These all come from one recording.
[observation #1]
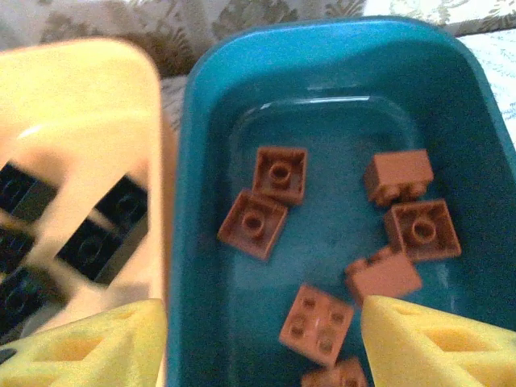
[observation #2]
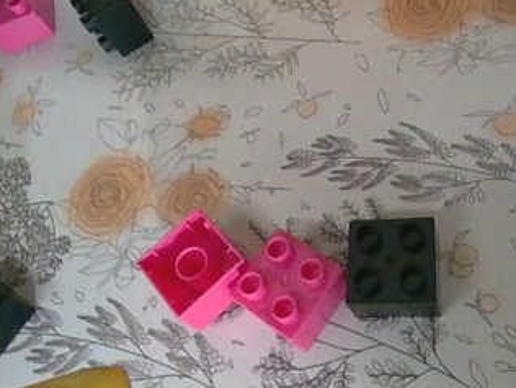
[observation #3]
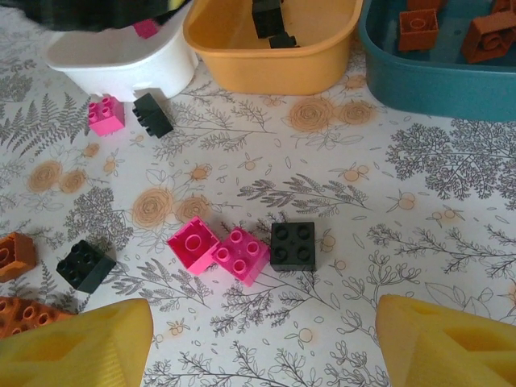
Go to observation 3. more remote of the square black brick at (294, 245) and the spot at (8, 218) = the spot at (8, 218)
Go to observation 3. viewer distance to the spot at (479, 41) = 10.7 in
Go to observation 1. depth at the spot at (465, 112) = 6.8 in
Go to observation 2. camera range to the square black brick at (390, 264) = 8.8 in
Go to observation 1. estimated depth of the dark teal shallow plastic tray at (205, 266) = 6.9 in
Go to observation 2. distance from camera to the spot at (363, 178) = 10.4 in
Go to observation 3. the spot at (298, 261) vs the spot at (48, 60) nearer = the spot at (298, 261)
